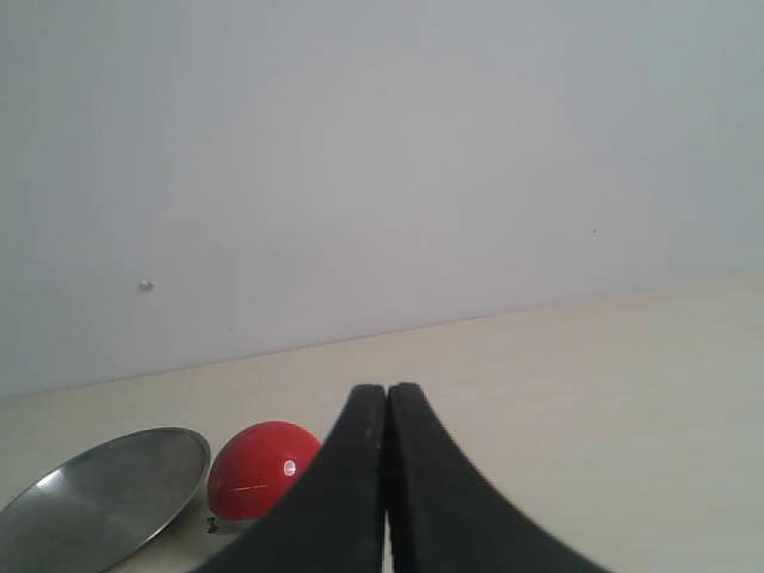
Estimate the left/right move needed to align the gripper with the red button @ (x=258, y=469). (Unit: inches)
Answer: left 3.3 in
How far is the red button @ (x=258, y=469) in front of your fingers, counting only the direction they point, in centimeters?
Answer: 24.2 cm
